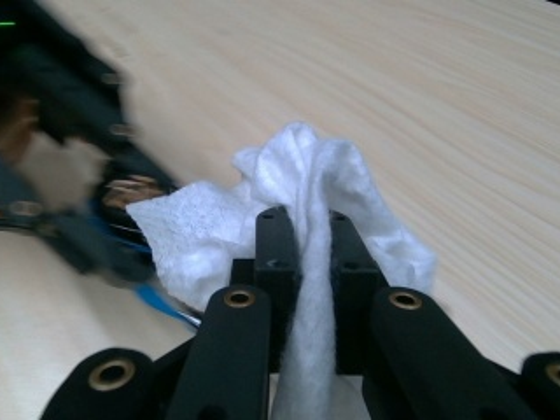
Query: What is the distance between the crumpled white wipe near 303,188 and pixel 443,20, measured point to point?
(a) 315 mm
(b) 565 mm
(c) 176 mm
(d) 1012 mm
Result: (a)
Query: which of the crumpled white wipe near 303,188 and pixel 56,116 does the camera see from farther away
(a) pixel 56,116
(b) the crumpled white wipe near 303,188
Result: (a)
Query: Does pixel 522,233 fall at a range of less than 300 mm from the camera?
(a) Yes
(b) No
Result: (a)
Query: Find the distance between pixel 90,342 and the camera.
(a) 47 mm
(b) 164 mm
(c) 307 mm
(d) 87 mm
Result: (b)
Query: Work out how far pixel 193,76 is from the camera's viewpoint.
(a) 282 mm
(b) 87 mm
(c) 191 mm
(d) 129 mm
Result: (a)
Query: How much farther away does pixel 7,284 sit than pixel 265,230?
(a) 89 mm
(b) 55 mm
(c) 34 mm
Result: (a)
Query: What is the Euclidean distance between pixel 90,342 and pixel 7,284?
(a) 33 mm
(b) 12 mm
(c) 56 mm
(d) 20 mm
Result: (c)
